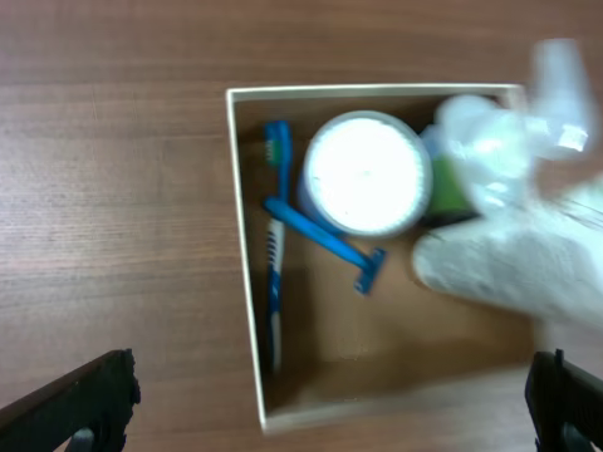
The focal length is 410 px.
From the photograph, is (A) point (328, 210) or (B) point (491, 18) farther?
(B) point (491, 18)

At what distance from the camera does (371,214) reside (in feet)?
0.840

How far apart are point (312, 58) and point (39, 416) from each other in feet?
1.077

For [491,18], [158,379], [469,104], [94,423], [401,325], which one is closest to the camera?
[94,423]

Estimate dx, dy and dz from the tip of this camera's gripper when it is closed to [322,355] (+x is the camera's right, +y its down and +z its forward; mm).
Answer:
(10, 70, 229)

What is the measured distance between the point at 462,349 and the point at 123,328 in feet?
0.894

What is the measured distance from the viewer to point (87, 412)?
0.081 meters

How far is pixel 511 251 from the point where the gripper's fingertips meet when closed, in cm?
15.1

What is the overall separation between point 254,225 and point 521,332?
0.255m

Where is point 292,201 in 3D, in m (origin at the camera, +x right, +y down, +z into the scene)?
(-0.007, -0.019, 0.317)

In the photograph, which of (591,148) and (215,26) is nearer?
(215,26)

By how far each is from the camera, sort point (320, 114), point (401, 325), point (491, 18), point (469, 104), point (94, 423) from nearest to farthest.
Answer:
point (94, 423) < point (469, 104) < point (320, 114) < point (401, 325) < point (491, 18)

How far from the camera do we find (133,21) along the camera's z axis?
1.074ft

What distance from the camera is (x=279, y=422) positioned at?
0.220 metres

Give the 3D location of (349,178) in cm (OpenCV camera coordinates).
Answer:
(3.1, -3.0, 25.5)

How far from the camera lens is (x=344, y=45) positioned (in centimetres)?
34.9

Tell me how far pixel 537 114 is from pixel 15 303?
35.1cm

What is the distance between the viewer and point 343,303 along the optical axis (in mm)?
330

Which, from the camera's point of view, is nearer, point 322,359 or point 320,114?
point 320,114

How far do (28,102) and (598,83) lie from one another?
50.3cm

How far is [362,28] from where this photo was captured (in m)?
0.352

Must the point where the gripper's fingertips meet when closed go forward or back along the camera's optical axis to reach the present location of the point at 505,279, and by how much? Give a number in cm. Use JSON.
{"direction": "forward", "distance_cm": 11.7}

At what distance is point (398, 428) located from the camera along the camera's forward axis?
0.329m

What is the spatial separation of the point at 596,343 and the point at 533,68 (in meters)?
0.268

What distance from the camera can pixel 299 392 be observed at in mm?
262

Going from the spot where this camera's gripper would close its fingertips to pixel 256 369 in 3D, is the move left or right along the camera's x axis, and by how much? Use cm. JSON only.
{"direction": "left", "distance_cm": 3.0}

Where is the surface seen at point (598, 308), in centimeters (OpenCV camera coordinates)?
(13.0, 3.6, 16.7)
